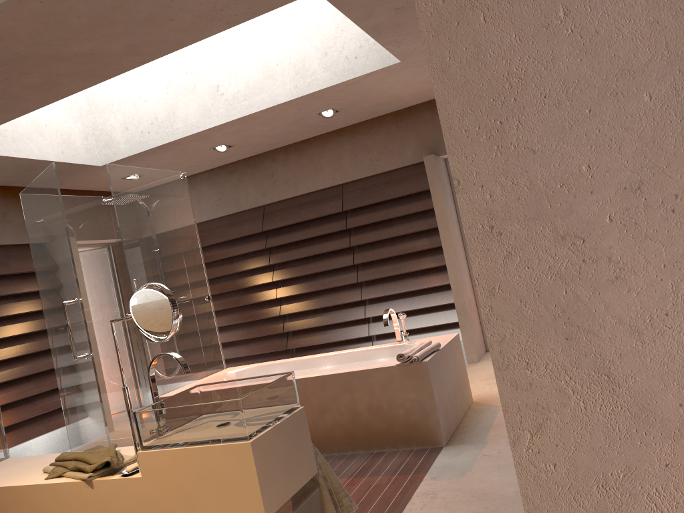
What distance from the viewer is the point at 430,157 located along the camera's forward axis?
18.3 ft

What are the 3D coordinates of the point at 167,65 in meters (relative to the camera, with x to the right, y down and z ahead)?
(-1.49, -1.64, 5.08)

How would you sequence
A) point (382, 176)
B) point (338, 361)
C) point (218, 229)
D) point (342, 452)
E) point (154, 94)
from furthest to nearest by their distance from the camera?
point (218, 229), point (382, 176), point (154, 94), point (338, 361), point (342, 452)

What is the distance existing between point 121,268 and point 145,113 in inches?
55.4

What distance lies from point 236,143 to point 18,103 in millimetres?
2288

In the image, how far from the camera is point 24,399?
17.9ft

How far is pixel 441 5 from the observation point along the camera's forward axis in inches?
39.2

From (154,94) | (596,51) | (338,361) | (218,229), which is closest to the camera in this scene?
(596,51)

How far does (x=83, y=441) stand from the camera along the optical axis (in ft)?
13.9

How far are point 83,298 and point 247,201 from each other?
2.28m

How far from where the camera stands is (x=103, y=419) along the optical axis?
12.7 ft

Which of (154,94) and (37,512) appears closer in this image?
(37,512)

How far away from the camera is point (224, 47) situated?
15.9 ft

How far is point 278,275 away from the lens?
652 centimetres

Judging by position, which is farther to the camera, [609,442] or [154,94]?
[154,94]

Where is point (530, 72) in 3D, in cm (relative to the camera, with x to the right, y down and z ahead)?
(30, -29, 95)

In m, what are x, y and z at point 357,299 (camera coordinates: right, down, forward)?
(0.16, 0.45, 6.15)

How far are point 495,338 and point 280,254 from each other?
560cm

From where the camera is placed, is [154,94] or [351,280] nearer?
[154,94]

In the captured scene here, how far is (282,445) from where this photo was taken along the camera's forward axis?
185cm

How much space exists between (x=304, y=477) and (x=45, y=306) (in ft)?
10.9

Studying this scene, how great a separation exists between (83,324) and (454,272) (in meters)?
3.24

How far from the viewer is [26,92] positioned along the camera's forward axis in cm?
344
